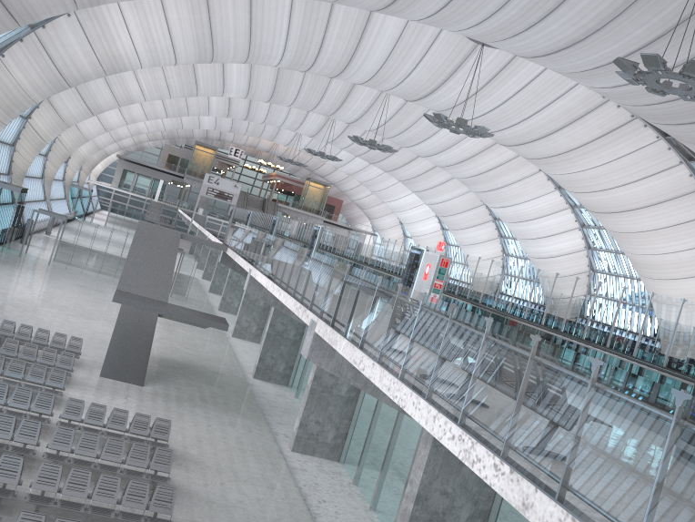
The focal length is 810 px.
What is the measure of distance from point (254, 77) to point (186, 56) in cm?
1639

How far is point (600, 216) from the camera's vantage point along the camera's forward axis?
56.7m

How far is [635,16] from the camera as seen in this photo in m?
29.6

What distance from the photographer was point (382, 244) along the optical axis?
34.2 m

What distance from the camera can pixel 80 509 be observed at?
48.7 ft

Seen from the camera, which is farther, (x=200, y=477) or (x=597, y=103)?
(x=597, y=103)

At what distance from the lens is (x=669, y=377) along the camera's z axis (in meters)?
12.1

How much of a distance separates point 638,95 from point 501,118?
1531cm

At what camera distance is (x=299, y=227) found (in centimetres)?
5380

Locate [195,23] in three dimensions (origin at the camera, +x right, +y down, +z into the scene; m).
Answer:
(-8.24, -12.85, 43.66)

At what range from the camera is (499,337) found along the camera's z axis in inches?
288

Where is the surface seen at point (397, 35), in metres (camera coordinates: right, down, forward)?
(2.76, -12.56, 44.49)

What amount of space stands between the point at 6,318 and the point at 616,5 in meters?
25.8

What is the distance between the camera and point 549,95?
153 ft

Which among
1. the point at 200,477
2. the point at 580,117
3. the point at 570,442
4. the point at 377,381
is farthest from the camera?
the point at 580,117

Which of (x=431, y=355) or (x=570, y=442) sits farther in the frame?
(x=431, y=355)

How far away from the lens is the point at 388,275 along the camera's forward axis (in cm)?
2696

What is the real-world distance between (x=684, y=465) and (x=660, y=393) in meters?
0.51

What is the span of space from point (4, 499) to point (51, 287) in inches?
1114

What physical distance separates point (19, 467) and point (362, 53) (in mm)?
35769

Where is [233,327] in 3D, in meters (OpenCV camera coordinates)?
(-6.23, 3.62, 44.55)

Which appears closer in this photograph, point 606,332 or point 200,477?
point 606,332

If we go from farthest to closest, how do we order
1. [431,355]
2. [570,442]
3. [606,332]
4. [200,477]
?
1. [200,477]
2. [606,332]
3. [431,355]
4. [570,442]
